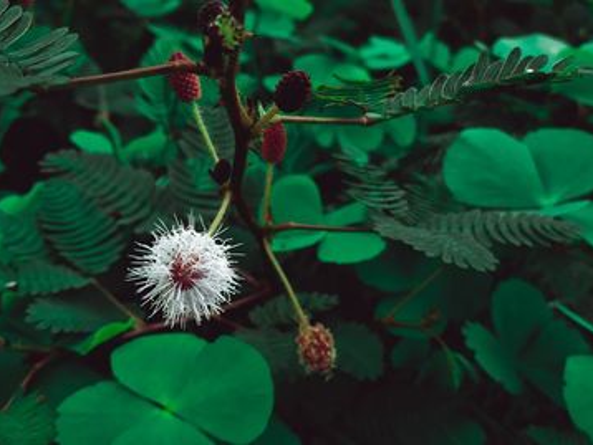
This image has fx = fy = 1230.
gripper opening for the fern-like compound leaf at x=476, y=235 (m): 0.011
the green leaf at x=174, y=394 tip-to-tip length (m): 0.038
true length of the brown stem at x=130, y=75 (m): 0.025
